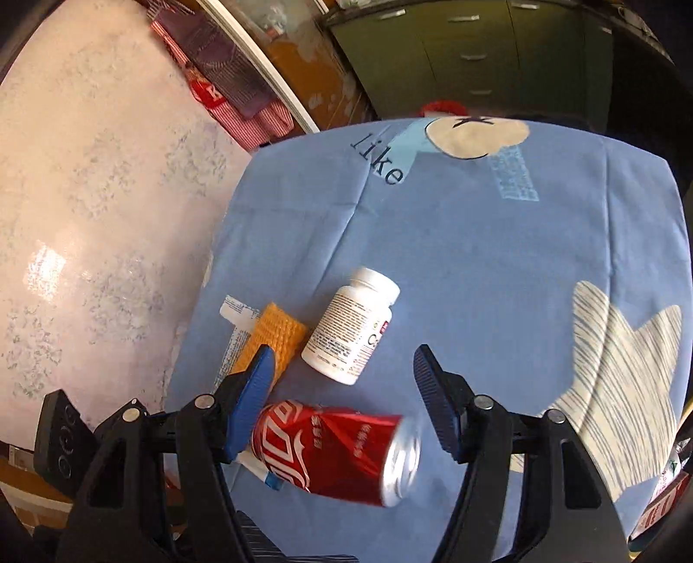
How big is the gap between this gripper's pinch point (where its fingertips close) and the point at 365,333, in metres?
0.046

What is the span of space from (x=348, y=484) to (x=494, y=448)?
10.6 cm

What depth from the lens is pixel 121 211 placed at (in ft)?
1.963

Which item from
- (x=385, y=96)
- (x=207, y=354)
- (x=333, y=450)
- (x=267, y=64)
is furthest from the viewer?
(x=385, y=96)

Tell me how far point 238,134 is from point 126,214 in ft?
1.839

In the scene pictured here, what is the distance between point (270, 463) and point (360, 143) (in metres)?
0.335

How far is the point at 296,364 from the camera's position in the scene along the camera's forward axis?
232 mm

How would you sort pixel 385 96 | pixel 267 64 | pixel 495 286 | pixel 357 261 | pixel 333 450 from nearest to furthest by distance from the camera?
pixel 333 450, pixel 495 286, pixel 357 261, pixel 267 64, pixel 385 96

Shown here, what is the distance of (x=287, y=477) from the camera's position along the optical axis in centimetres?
14.6

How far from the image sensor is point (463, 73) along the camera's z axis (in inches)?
36.04

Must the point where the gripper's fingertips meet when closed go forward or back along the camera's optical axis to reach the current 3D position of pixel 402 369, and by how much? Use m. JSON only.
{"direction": "forward", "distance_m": 0.060}

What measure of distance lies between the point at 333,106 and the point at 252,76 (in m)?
0.423

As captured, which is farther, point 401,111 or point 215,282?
point 401,111

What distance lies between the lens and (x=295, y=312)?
0.256 m

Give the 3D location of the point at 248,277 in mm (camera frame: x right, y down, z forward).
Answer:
(-115, -8, 309)

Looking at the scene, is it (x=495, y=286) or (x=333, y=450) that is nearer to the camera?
(x=333, y=450)

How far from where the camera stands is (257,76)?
2.272ft

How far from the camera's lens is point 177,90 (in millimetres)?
640

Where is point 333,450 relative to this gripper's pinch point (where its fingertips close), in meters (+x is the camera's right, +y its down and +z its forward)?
(-0.007, 0.058, 0.001)

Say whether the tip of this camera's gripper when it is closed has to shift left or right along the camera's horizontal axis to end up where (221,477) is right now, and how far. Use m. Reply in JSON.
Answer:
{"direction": "left", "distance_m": 0.032}

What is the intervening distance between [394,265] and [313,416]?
0.460ft

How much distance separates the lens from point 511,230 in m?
0.189

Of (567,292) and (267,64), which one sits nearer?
(567,292)

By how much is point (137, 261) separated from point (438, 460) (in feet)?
3.034

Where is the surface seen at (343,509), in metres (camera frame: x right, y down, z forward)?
(0.000, 0.180, 0.157)

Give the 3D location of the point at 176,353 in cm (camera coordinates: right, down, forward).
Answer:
(-61.9, 25.7, 82.8)

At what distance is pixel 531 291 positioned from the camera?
0.540ft
